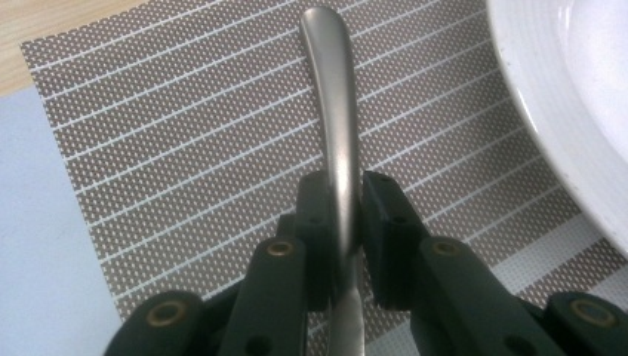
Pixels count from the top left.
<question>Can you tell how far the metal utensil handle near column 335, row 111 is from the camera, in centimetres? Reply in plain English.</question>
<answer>The metal utensil handle near column 335, row 111 has a depth from the camera of 10.1 cm.</answer>
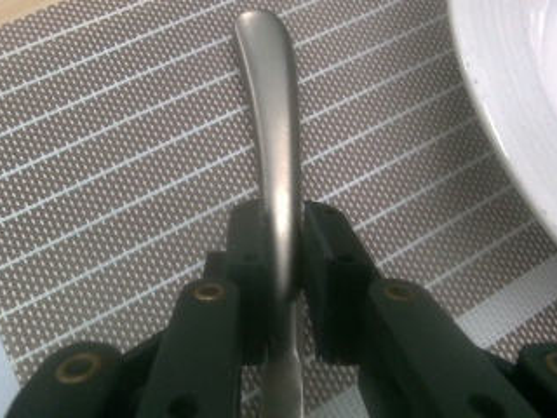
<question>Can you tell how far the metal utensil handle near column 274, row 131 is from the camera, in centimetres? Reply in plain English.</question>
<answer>The metal utensil handle near column 274, row 131 has a depth from the camera of 10.1 cm.</answer>
